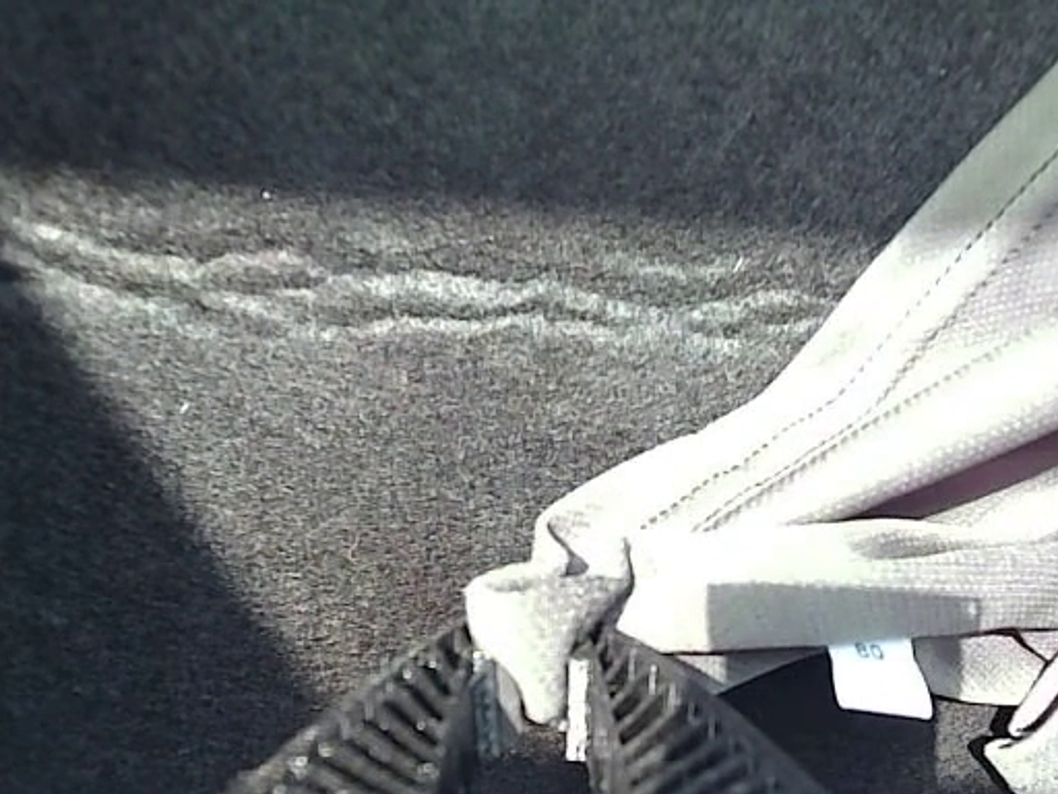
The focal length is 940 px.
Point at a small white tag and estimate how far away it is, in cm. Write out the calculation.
Pixel: (883, 679)
Edge pixels: (877, 641), (882, 713)
Size in pixels = √((882 - 877)² + (713 - 641)²) = 72 px
True size ≈ 1.2 cm
Distance = focal length · true size / size in pixels = 940 · 1.2 / 72 = 15.7 cm
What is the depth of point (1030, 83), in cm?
14.7
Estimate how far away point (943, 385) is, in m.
0.148
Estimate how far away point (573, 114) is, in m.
0.150
